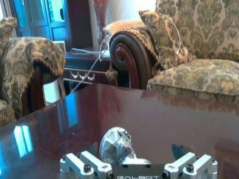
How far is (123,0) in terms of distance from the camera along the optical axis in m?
1.982

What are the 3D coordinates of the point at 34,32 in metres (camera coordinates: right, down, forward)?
(-1.394, -0.696, 2.574)

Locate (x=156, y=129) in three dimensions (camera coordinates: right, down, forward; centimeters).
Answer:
(8.4, 6.9, 34.8)

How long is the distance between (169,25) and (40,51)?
0.865 meters

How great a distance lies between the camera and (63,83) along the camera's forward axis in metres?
1.597

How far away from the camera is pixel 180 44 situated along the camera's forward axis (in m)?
1.159

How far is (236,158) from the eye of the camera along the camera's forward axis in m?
0.246

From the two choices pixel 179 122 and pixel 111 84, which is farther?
pixel 111 84

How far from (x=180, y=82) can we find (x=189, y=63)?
0.312m

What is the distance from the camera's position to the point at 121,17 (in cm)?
203.7

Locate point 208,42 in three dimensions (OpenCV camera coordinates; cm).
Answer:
(72.3, -28.6, 122.1)

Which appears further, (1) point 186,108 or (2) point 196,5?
(2) point 196,5

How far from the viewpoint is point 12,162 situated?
0.957ft

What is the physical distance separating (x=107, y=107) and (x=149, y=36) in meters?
0.761

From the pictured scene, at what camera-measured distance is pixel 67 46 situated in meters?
2.158

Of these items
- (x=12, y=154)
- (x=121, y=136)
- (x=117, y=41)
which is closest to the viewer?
(x=121, y=136)

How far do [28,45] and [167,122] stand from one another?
81.2 cm

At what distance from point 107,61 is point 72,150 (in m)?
0.951

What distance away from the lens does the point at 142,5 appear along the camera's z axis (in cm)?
184.5

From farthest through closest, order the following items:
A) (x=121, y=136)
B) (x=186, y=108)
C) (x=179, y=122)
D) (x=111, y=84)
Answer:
(x=111, y=84) → (x=186, y=108) → (x=179, y=122) → (x=121, y=136)

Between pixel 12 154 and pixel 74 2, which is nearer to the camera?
pixel 12 154

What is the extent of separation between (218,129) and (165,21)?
908 millimetres

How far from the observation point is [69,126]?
1.286 feet
